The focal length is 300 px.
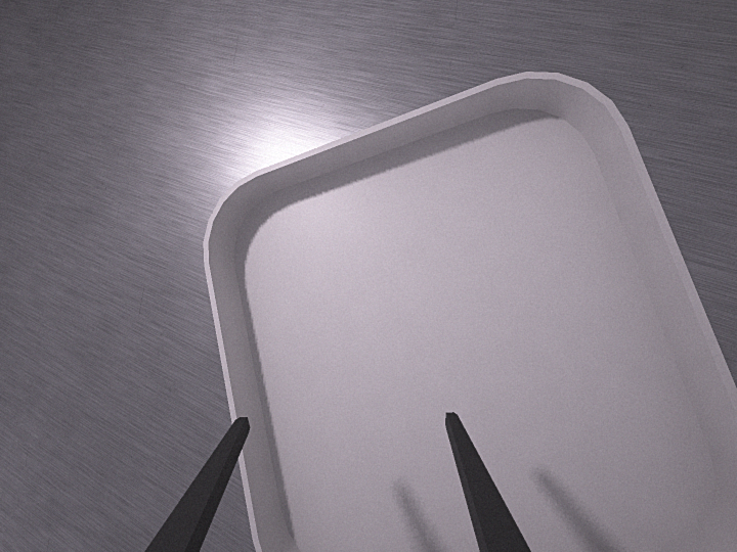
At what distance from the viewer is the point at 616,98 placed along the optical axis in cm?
15.8

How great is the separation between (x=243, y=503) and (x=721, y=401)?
24.1cm

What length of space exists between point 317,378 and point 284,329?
0.117 ft

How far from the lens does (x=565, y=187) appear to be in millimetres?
157

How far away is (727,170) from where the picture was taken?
0.145 m

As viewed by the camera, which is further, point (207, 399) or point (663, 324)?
point (207, 399)

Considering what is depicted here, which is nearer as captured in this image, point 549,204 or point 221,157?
point 549,204

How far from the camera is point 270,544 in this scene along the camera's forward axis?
0.158 meters

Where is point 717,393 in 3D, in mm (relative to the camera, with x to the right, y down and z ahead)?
(139, 47, 122)

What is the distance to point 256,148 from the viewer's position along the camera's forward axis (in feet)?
0.668

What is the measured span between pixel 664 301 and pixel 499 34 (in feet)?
0.541

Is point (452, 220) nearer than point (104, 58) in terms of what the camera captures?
Yes

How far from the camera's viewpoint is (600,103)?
0.447 feet

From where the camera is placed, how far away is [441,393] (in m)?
0.161

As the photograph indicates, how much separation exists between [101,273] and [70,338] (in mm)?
54

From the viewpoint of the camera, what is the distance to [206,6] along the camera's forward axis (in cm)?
22.4

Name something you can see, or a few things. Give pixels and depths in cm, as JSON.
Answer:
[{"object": "tray", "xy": [480, 316], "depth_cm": 16.0}]

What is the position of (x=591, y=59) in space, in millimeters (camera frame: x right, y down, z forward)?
(119, -115, 162)
